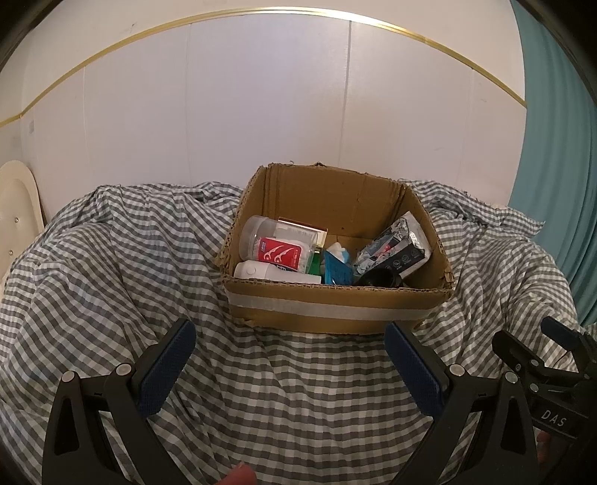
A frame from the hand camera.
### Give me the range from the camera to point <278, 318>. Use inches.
10.3 in

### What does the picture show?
An open cardboard box holding assorted items sits on rumpled checked fabric in front of a pale wall, with dark gripper jaws in the foreground.

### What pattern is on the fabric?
The fabric has a checked pattern.

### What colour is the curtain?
The curtain is teal.

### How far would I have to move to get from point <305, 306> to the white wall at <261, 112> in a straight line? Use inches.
17.0 in

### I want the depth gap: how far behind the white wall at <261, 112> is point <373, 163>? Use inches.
3.1 in

